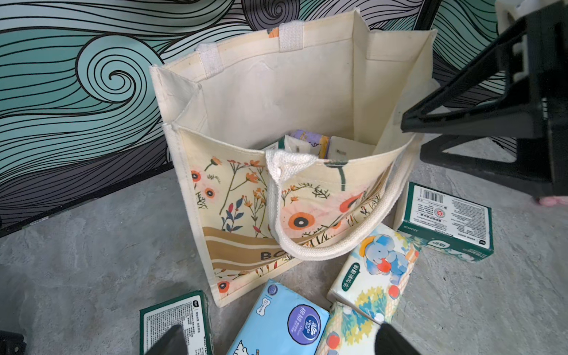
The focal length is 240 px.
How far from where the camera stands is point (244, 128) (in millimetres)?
420

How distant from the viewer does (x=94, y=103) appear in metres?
0.44

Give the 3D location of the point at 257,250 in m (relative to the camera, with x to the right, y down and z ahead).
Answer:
(-0.031, 0.079, 0.278)

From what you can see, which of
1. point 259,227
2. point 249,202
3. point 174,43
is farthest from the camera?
point 174,43

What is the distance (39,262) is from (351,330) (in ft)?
1.78

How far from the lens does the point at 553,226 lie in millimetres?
478

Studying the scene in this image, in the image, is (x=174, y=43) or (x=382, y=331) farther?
(x=174, y=43)

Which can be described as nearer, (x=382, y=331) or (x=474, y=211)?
(x=382, y=331)

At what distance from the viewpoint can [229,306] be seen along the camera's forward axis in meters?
0.38

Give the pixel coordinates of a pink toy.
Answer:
(556, 200)

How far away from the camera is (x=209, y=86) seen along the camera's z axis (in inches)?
12.90

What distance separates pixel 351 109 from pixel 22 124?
21.49 inches

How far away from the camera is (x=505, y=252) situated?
0.45 m

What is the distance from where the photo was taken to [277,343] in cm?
31.1

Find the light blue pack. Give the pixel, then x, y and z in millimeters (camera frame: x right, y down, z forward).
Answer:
(272, 346), at (-15, 207, 308)

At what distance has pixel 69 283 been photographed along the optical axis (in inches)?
15.89

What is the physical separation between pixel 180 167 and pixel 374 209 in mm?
193

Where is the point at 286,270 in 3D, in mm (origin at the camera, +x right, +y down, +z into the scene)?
(4, 152, 416)

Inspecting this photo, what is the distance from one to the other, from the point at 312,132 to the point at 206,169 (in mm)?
259
